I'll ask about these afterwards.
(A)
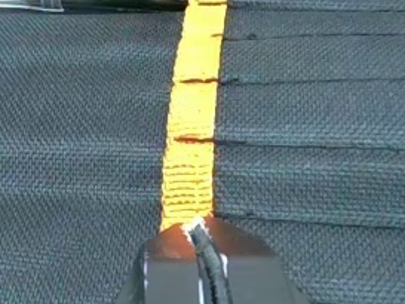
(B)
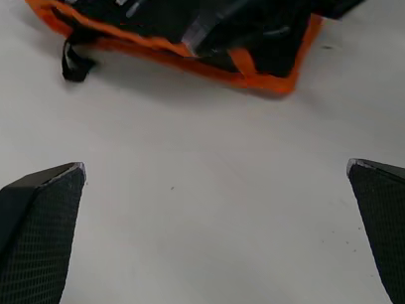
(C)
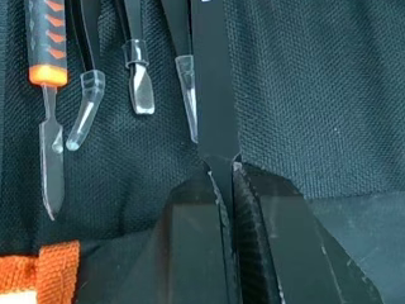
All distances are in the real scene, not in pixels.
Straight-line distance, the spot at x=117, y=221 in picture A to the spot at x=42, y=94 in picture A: 1.5 inches.
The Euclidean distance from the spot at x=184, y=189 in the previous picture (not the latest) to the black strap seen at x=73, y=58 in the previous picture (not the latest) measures 5.0 inches.
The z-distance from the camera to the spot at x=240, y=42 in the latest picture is 5.9 inches.
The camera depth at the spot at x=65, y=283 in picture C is 4.8 inches.
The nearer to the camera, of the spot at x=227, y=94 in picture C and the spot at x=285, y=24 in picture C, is the spot at x=227, y=94 in picture C.
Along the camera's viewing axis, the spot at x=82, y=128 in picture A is 4.9 inches out.
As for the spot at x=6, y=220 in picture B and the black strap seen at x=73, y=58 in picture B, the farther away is the black strap seen at x=73, y=58 in picture B.
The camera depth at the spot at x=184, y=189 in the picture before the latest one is 8.0 inches.
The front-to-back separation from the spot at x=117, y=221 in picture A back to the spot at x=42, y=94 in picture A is 0.8 inches.
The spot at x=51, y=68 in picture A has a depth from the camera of 5.4 inches.
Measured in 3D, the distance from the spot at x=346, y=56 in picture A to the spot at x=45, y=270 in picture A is 3.2 inches.
